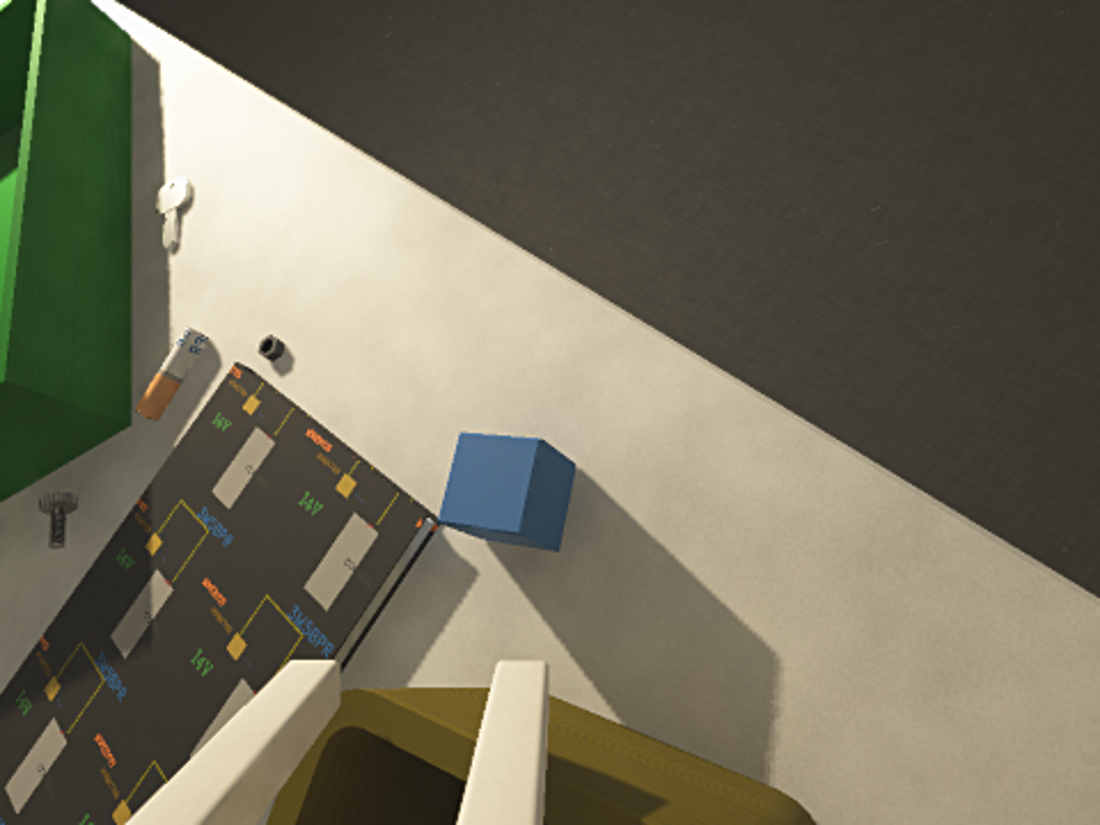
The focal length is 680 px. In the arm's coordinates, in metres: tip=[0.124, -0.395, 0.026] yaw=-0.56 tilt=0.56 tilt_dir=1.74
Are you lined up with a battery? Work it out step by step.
Battery: pixel (173, 374)
Where the gripper would land: (563, 683)
Gap right in the image ≈ -0.188 m
Gap up in the image ≈ 0.129 m
Image right, in the arm's axes = (cos(yaw), sin(yaw)) = (cos(-0.56), sin(-0.56)) = (0.847, -0.531)
Image up, in the arm's axes = (-sin(yaw), cos(yaw)) = (0.531, 0.847)
Move = gap right × image right + gap up × image up = -0.188 × (0.847, -0.531) + 0.129 × (0.531, 0.847) = (-0.091, 0.209) m
Target = tip + move = (0.124, -0.395) + (-0.091, 0.209) = (0.033, -0.186) m
Length of the move = √((-0.091)² + 0.209²) = 0.228 m
Lined up (within 0.02 m)? 0.228 ≥ 0.02, so no
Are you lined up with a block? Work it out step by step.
Block: pixel (507, 491)
Where the gripper would land: (563, 683)
Gap right in the image ≈ -0.006 m
Gap up in the image ≈ 0.051 m
Image right, in the arm's axes = (cos(yaw), sin(yaw)) = (cos(-0.56), sin(-0.56)) = (0.847, -0.531)
Image up, in the arm's axes = (-sin(yaw), cos(yaw)) = (0.531, 0.847)
Move = gap right × image right + gap up × image up = -0.006 × (0.847, -0.531) + 0.051 × (0.531, 0.847) = (0.022, 0.046) m
Target = tip + move = (0.124, -0.395) + (0.022, 0.046) = (0.146, -0.349) m
Length of the move = √(0.022² + 0.046²) = 0.051 m
Lined up (within 0.02 m)? 0.051 ≥ 0.02, so no
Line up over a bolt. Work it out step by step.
Bolt: pixel (60, 512)
Where the gripper would land: (563, 683)
Gap right in the image ≈ -0.241 m
Gap up in the image ≈ 0.071 m
Image right, in the arm's axes = (cos(yaw), sin(yaw)) = (cos(-0.56), sin(-0.56)) = (0.847, -0.531)
Image up, in the arm's axes = (-sin(yaw), cos(yaw)) = (0.531, 0.847)
Move = gap right × image right + gap up × image up = -0.241 × (0.847, -0.531) + 0.071 × (0.531, 0.847) = (-0.166, 0.188) m
Target = tip + move = (0.124, -0.395) + (-0.166, 0.188) = (-0.042, -0.207) m
Length of the move = √((-0.166)² + 0.188²) = 0.251 m
Already lined up (within 0.02 m)? 0.251 ≥ 0.02, so no
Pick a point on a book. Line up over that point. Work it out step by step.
Book: pixel (198, 608)
Where the gripper would land: (563, 683)
Gap right in the image ≈ -0.142 m
Gap up in the image ≈ 0.025 m
Image right, in the arm's axes = (cos(yaw), sin(yaw)) = (cos(-0.56), sin(-0.56)) = (0.847, -0.531)
Image up, in the arm's axes = (-sin(yaw), cos(yaw)) = (0.531, 0.847)
Move = gap right × image right + gap up × image up = -0.142 × (0.847, -0.531) + 0.025 × (0.531, 0.847) = (-0.107, 0.097) m
Target = tip + move = (0.124, -0.395) + (-0.107, 0.097) = (0.017, -0.298) m
Length of the move = √((-0.107)² + 0.097²) = 0.144 m
Already lined up (within 0.02 m)? 0.144 ≥ 0.02, so no
